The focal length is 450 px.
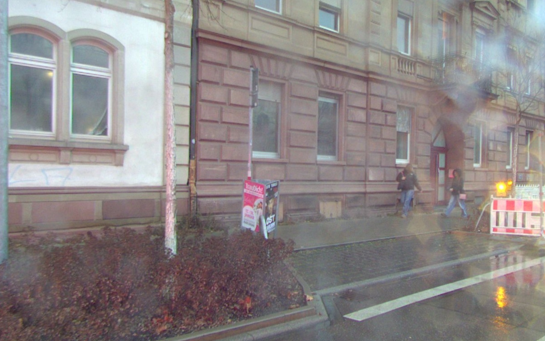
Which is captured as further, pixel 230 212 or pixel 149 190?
pixel 230 212

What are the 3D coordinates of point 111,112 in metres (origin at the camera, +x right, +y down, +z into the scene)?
(-3.29, -1.14, 9.18)

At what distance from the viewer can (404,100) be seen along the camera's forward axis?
49.5 ft

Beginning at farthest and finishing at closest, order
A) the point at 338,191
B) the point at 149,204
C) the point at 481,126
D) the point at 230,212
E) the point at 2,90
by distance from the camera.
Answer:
the point at 481,126
the point at 338,191
the point at 230,212
the point at 149,204
the point at 2,90

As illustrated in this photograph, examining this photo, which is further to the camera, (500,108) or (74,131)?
(500,108)

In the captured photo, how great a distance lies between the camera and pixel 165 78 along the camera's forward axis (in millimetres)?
9668

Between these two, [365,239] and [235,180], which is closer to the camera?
[365,239]

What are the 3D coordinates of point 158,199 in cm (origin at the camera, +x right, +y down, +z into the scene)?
(-244, 59, 955)

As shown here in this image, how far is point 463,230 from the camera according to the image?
1165 centimetres

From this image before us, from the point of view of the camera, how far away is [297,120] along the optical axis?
1194 cm

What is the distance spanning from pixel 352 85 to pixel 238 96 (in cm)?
424

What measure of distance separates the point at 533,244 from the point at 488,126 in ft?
33.0

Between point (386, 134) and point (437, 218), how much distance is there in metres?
3.00

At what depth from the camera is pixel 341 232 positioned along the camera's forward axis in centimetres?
1037

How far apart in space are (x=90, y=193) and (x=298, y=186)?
538 cm

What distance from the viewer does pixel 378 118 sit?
14.0 meters

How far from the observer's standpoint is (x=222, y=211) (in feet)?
34.2

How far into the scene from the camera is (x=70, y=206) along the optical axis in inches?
333

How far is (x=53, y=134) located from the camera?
8.52 meters

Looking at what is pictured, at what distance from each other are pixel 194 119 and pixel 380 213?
272 inches

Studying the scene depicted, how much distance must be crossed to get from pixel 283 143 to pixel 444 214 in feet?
22.0

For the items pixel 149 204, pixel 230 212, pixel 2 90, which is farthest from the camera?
pixel 230 212

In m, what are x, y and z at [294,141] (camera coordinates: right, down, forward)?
(0.58, -0.74, 11.89)
